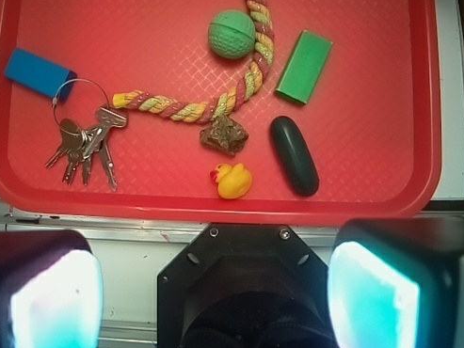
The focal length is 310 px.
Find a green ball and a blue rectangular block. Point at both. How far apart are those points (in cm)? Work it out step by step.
Green ball: pixel (231, 35), depth ~ 25.5 cm
Blue rectangular block: pixel (39, 72), depth ~ 28.0 cm
Offset in the image plane ~ 17.6 cm
Depth offset = 28.0 - 25.5 = 2.5 cm
Straight-line distance = sqrt(offset in the image plane**2 + depth offset**2) = sqrt(17.6**2 + 2.5**2) = 17.8 cm
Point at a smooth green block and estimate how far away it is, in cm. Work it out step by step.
Pixel: (305, 67)
Edge pixels: (290, 99), (319, 36)
Size in the image = sqrt((319 - 290)**2 + (99 - 36)**2) = 69 px
Physical size ~ 6.4 cm
Distance from the camera = focal length * physical size / size in the image = 310 * 6.4 / 69 = 28.8 cm
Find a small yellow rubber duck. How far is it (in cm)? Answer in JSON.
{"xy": [232, 181], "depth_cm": 26.4}
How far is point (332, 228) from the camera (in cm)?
27.3
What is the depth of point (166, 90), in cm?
28.5
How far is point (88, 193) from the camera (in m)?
0.278
